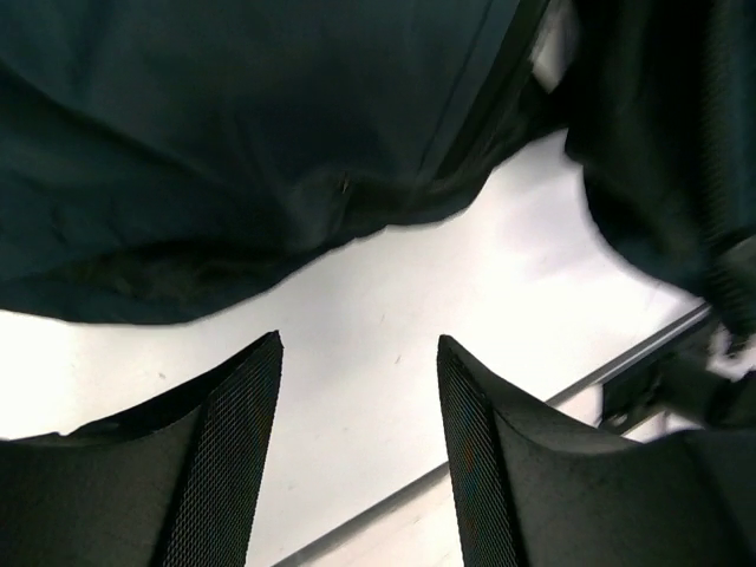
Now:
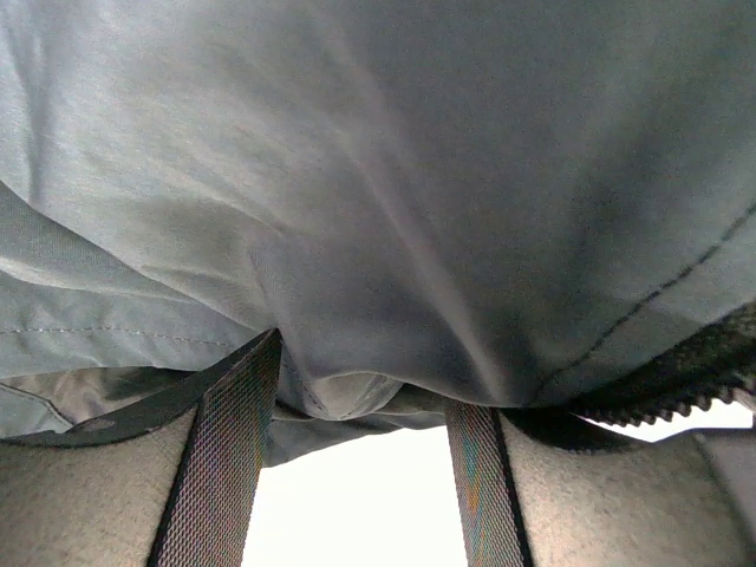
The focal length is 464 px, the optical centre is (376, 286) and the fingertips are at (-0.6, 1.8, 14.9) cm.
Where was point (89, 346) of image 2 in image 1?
[108, 232]
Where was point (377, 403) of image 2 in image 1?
[333, 226]
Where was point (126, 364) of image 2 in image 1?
[140, 243]
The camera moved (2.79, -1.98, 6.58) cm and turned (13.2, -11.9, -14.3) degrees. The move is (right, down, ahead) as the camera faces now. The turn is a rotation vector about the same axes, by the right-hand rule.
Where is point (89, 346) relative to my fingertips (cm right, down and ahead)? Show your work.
In image 1: (108, 232)
Lens distortion: small
With the camera's turn undone = (108, 232) rotated by (-13.2, 11.9, 14.3) degrees = (233, 292)
Shift in x = 233 − 89 = 144 px
Pixels from centre = 233 − 376 = -143 px
Depth = (focal length × move right − pixels from centre × move ahead) / shift = (464 × 2.79 − (-143) × 6.58) / 144 = (1294.56 − (-940.94)) / 144 = 2235.5 / 144 = 15.5 cm
Right of the camera = (x − centre x) × depth / focal length = (89 − 376) × 15.5 / 464 = -9.6 cm
Down from the camera = (y − centre y) × depth / focal length = (346 − 286) × 15.5 / 464 = 2.0 cm
Offset = (right, down, depth) − fingertips = (-9.6, 2.0, 15.5) − (-0.6, 1.8, 14.9) = (-9.0, 0.2, 0.6) cm
Would the fingertips close on that exact spot? no
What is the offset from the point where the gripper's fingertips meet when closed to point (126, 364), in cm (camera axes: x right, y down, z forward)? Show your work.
In image 1: (140, 243)
Lens distortion: small
With the camera's turn undone = (140, 243) rotated by (-13.2, 11.9, 14.3) degrees = (255, 308)
Shift in x = 255 − 126 = 129 px
Pixels from centre = 255 − 376 = -121 px
Depth = (focal length × move right − pixels from centre × move ahead) / shift = (464 × 2.79 − (-121) × 6.58) / 129 = (1294.56 − (-796.18)) / 129 = 2090.74 / 129 = 16.2 cm
Right of the camera = (x − centre x) × depth / focal length = (126 − 376) × 16.2 / 464 = -8.7 cm
Down from the camera = (y − centre y) × depth / focal length = (364 − 286) × 16.2 / 464 = 2.7 cm
Offset = (right, down, depth) − fingertips = (-8.7, 2.7, 16.2) − (-0.6, 1.8, 14.9) = (-8.1, 0.9, 1.3) cm
Would the fingertips close on that exact spot? no
